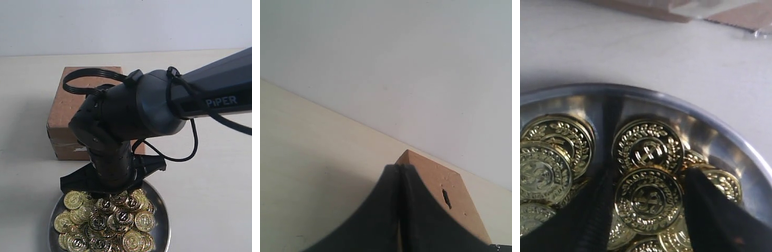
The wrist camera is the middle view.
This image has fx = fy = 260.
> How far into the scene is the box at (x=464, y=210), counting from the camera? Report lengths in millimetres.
Approximately 428 mm.
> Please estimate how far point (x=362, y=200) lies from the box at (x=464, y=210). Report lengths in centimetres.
approx 17.9 cm
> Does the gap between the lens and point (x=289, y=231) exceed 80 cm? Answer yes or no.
no
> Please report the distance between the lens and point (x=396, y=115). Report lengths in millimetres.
Estimated at 720 mm.
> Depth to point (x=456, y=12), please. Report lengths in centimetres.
That's 58.4 cm.
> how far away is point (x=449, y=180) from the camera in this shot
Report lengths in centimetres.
Its depth is about 48.8 cm.
